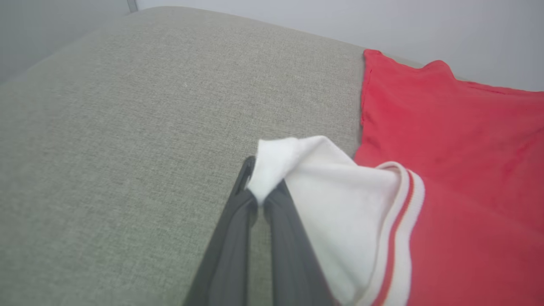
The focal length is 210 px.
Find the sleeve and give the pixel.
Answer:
(339, 204)

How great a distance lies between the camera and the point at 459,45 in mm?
475

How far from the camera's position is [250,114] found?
19.8 centimetres

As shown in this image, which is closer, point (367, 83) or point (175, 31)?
point (367, 83)

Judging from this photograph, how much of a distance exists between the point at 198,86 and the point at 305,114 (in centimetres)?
11.3

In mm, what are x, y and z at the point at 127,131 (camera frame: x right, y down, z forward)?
(-117, -12, 169)

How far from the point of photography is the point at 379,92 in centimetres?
24.6

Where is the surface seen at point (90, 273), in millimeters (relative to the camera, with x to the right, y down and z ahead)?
(-102, 73, 112)

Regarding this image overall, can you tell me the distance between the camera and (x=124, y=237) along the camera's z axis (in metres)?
0.124

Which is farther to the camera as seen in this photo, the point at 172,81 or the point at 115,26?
the point at 115,26

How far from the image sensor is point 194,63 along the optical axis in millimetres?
241

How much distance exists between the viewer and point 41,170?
141mm

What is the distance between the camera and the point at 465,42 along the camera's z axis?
0.468 meters

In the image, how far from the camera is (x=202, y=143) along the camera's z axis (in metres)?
0.170

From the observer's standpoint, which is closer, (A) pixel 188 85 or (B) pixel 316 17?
(A) pixel 188 85

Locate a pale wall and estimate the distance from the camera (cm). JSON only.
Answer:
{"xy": [339, 17], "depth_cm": 49.5}

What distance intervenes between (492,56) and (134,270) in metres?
0.764

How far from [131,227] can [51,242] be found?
4.7 cm

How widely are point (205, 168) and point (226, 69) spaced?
13.5 cm
